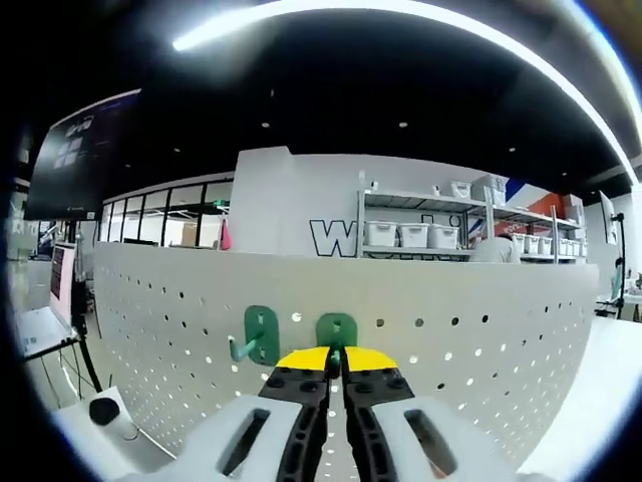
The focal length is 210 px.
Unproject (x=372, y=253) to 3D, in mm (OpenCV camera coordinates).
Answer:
(437, 75, 2335)

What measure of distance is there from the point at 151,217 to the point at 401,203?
15.991 feet

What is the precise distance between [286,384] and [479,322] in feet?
0.41

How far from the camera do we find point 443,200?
6.946 feet

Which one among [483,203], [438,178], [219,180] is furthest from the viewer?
[219,180]

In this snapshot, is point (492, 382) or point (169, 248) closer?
point (492, 382)

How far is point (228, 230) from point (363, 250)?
1.75m

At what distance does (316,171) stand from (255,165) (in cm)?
87.3

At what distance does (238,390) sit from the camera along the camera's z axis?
5.02 inches

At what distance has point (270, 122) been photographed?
2.21 meters

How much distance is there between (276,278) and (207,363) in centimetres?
10.1

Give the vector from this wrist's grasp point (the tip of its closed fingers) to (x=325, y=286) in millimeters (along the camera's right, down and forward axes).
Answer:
(-16, -32, -2)

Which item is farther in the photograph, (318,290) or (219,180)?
(219,180)

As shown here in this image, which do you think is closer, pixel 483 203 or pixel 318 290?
pixel 318 290

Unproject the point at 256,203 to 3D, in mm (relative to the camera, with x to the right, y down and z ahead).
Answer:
(-999, -564, 2586)

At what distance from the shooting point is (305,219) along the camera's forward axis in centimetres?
262.2

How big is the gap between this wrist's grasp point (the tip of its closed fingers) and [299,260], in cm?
5.7

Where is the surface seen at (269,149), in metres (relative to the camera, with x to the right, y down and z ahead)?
(-0.908, -1.385, 2.686)

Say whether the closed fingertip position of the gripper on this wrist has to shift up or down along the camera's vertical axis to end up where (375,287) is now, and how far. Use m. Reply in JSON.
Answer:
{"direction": "up", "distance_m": 0.031}

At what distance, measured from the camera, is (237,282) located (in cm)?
13.2

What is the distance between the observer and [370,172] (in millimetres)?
2622

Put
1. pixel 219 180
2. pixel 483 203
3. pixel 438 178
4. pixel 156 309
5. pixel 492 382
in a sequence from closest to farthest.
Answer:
pixel 492 382, pixel 156 309, pixel 483 203, pixel 438 178, pixel 219 180

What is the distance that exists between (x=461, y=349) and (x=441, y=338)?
0.067ft

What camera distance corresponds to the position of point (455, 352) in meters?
0.11

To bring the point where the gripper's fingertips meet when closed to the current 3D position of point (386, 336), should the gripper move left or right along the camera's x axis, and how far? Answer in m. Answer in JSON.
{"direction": "right", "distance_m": 0.021}

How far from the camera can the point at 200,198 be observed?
337.4 cm

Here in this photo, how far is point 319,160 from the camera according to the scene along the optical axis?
268.5cm
